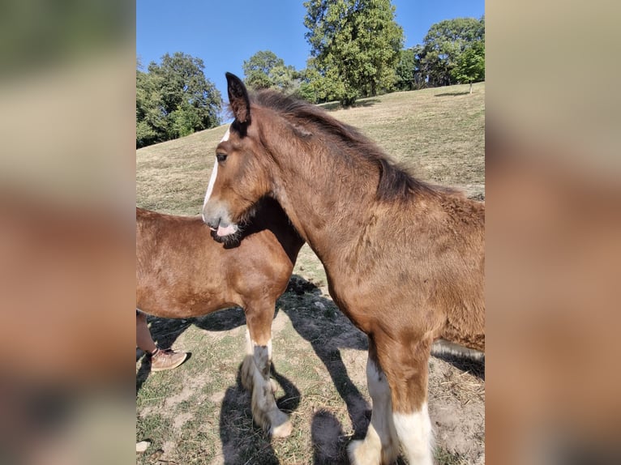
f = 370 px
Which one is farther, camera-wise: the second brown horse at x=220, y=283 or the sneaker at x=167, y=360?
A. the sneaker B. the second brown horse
A
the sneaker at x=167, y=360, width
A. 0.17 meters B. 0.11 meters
B
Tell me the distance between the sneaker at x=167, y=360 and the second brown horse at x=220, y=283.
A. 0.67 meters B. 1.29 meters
A
